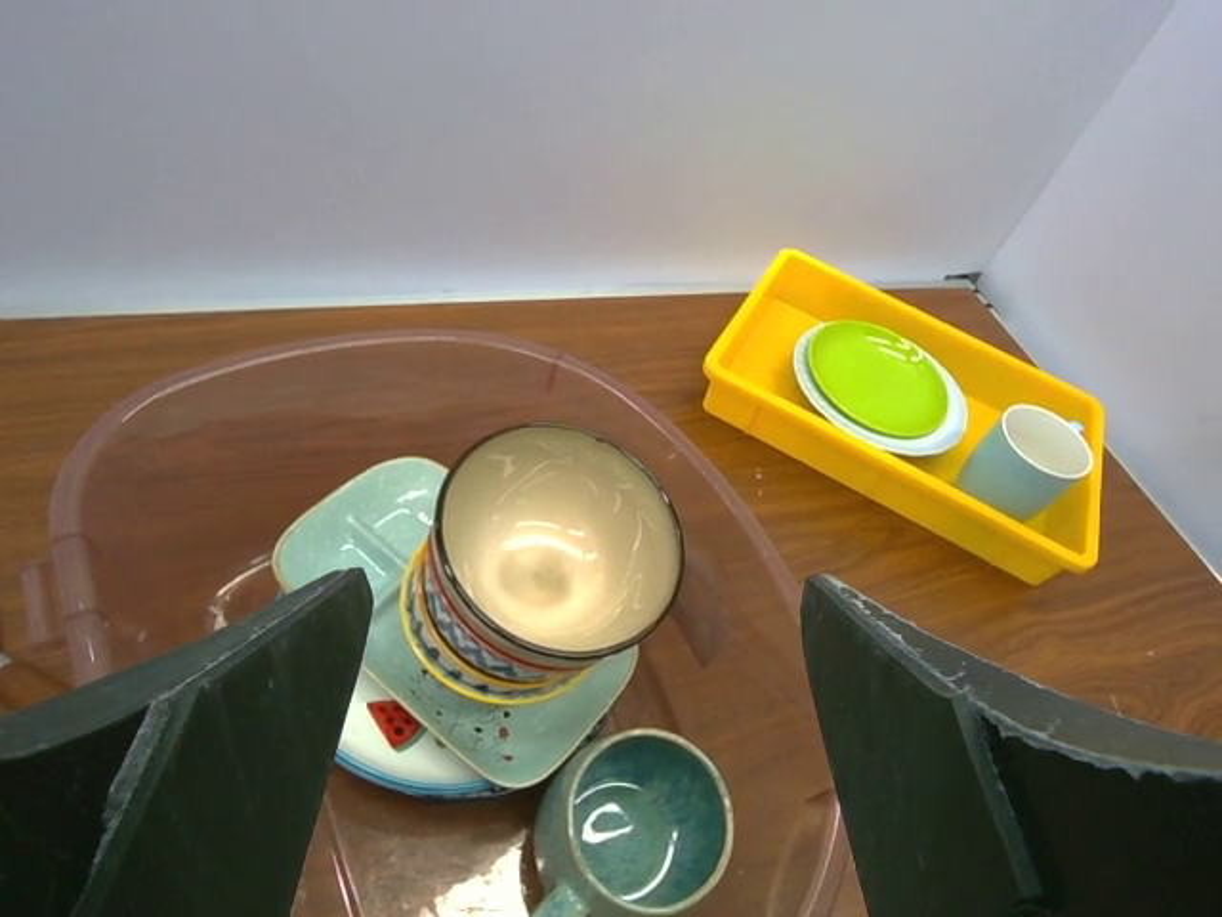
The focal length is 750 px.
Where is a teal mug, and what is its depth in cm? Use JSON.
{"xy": [634, 826], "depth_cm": 44.3}
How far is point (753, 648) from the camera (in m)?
0.44
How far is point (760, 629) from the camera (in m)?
0.43
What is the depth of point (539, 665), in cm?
35.0
